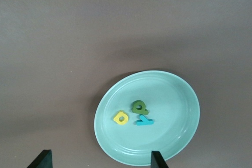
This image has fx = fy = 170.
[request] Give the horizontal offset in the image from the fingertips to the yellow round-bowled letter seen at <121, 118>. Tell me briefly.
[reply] Around 1.0 inches right.
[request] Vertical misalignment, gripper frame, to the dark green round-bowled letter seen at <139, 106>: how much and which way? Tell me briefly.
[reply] A correction of 0.6 inches up.
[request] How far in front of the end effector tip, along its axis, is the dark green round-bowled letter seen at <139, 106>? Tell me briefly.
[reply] 6.2 inches more.
